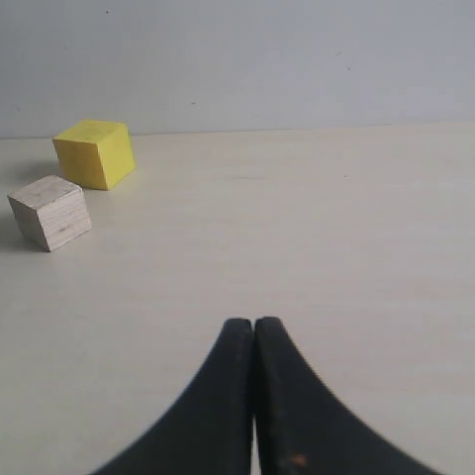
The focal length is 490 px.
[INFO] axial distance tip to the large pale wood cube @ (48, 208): 33.2 centimetres
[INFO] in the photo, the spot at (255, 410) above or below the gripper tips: below
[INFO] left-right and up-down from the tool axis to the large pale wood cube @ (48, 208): 18.1 centimetres to the left, 7.7 centimetres down
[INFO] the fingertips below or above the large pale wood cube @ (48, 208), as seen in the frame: below
